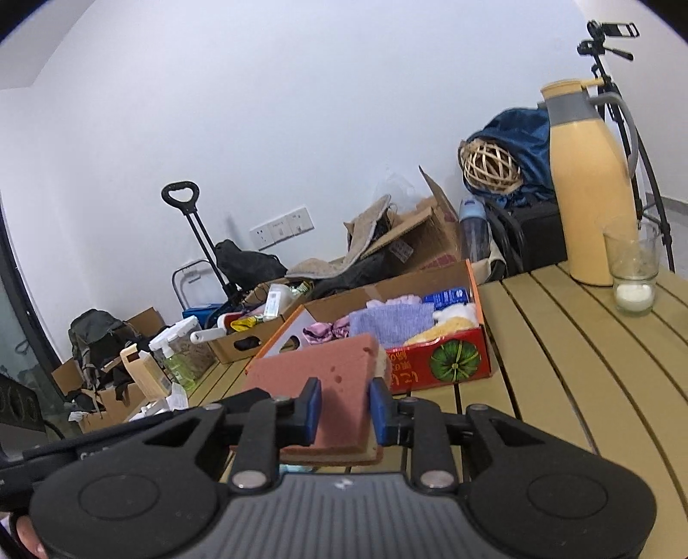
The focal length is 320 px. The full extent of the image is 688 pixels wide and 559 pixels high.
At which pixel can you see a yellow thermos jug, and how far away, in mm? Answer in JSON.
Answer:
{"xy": [589, 188], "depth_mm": 324}

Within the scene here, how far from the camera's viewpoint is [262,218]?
118.8 centimetres

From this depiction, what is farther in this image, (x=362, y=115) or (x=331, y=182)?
(x=331, y=182)

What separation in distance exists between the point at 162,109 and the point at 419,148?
44.08 inches

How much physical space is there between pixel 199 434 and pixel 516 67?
1287 mm

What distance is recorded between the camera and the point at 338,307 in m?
0.623

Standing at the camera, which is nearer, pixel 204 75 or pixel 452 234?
pixel 452 234

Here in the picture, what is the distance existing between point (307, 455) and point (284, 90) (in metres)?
1.220

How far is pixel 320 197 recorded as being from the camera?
1114 mm

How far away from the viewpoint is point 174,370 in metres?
0.643

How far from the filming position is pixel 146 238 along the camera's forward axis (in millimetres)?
1314

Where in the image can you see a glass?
(632, 270)

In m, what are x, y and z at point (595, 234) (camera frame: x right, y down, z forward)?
(0.361, -0.111, 0.347)

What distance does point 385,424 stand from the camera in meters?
0.097

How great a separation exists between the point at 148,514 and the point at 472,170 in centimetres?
104.6

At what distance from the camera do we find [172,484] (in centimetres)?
4.9

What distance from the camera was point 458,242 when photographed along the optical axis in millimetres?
706

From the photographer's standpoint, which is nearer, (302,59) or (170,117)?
(302,59)

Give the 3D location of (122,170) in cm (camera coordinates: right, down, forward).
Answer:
(-110.0, -69.2, 118.3)
